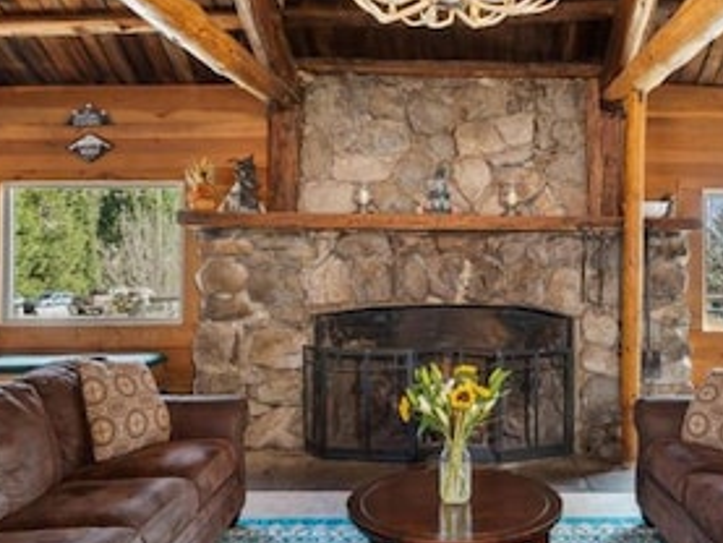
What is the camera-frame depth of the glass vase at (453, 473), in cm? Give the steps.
Opposite edges: (455, 441), (455, 505)
True size parallel to the image plane ≈ 24.8 cm
Size in pixels = 505 - 441 = 64 px
Focal length ≈ 700 px
Depth = focal length · true size / size in pixels = 700 · 24.8 / 64 = 271.2 cm
